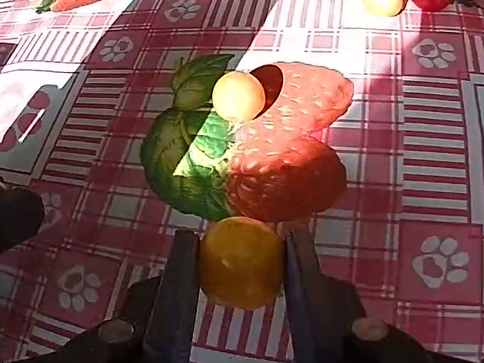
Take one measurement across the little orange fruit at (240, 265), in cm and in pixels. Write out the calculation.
Real size: about 2.4 cm
Edge pixels: (240, 309), (242, 216)
Size in pixels = sqrt((242 - 240)^2 + (309 - 216)^2) = 93 px
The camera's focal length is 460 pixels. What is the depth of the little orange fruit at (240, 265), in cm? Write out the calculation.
Depth = focal length * real size / size in pixels = 460 * 2.4 / 93 = 11.9 cm
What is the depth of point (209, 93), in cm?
19.7
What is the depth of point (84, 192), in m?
0.180
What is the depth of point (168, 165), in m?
0.179
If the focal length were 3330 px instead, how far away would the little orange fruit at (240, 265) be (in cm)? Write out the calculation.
Depth = focal length * real size / size in pixels = 3330 * 2.4 / 93 = 85.9 cm
